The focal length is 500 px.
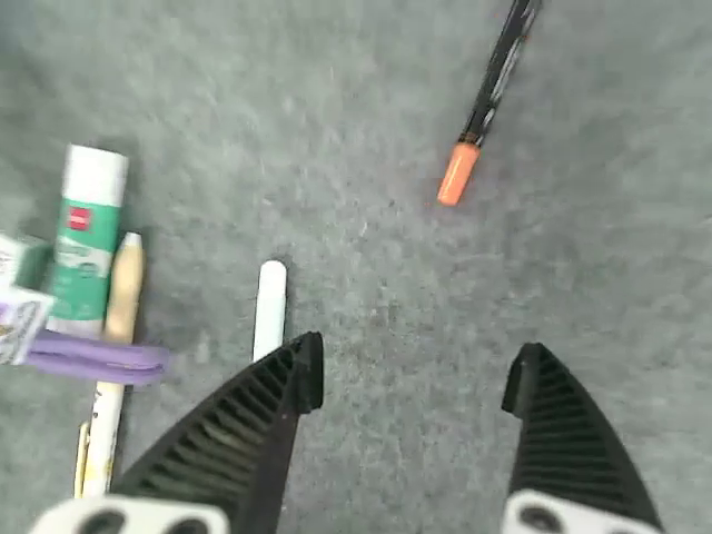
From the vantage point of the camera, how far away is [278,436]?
0.336ft

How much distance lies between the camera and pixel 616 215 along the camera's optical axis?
0.765ft

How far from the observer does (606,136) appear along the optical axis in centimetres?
23.2

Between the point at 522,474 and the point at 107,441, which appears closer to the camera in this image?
the point at 522,474

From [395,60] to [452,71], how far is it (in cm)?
2.6

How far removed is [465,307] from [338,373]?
65mm

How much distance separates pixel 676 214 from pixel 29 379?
0.30 m

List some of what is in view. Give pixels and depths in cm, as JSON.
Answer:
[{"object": "orange-capped black pen", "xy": [483, 100], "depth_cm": 22.2}]

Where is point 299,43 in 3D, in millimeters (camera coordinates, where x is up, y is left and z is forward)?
(97, 29, 219)

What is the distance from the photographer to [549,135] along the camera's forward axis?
9.03 inches

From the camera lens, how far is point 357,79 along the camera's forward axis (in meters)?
0.22

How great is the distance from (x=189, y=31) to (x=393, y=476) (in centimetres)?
21.8

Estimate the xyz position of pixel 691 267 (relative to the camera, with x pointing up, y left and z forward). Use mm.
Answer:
(0, -153, 237)

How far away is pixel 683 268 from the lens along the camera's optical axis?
23.7 cm

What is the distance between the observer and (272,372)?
118 millimetres

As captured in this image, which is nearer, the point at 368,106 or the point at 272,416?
the point at 272,416

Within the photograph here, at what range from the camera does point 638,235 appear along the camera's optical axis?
0.769 feet
